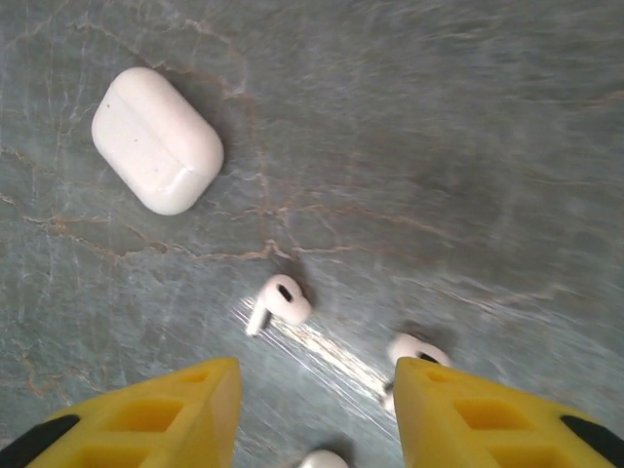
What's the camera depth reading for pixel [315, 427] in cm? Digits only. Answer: 16.3
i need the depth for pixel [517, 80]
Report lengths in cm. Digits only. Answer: 12.5
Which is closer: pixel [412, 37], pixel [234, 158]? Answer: pixel [412, 37]
